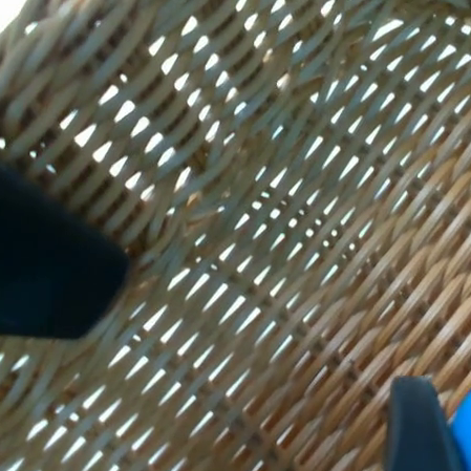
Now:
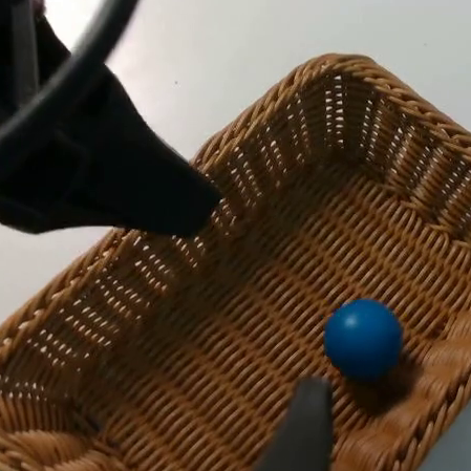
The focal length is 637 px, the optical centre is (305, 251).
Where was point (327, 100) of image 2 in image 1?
out of view
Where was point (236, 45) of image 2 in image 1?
out of view
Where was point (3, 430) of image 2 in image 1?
out of view
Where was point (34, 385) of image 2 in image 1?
out of view
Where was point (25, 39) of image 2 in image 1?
moved
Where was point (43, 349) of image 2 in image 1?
out of view
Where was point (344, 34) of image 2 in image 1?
out of view
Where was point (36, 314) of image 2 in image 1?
out of view
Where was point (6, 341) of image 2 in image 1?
out of view
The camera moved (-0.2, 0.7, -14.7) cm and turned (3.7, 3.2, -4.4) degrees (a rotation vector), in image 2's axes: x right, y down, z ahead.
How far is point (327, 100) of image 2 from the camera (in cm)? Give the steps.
Same point in image 1: out of view, so can't triangulate
Depth ~ 39.9 cm
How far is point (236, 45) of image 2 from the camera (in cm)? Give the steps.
Same point in image 1: out of view, so can't triangulate
Depth ~ 47.9 cm
